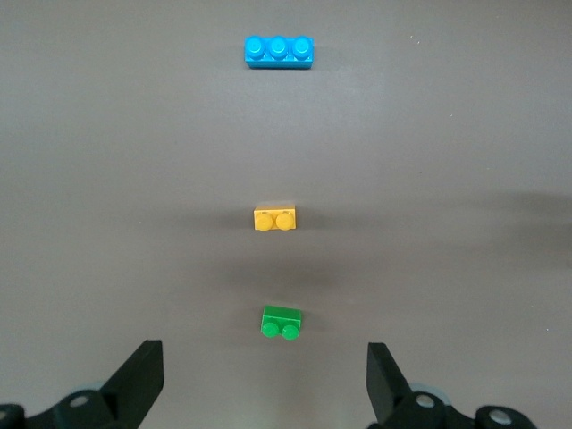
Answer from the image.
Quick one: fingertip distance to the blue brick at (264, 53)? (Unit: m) 0.42 m
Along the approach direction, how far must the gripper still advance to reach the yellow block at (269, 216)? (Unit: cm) 35 cm
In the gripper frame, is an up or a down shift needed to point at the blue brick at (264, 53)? up
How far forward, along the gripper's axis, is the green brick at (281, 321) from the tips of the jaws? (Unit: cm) 38 cm
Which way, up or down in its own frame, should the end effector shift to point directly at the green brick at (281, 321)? down
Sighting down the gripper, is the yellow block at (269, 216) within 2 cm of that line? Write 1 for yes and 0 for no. 0
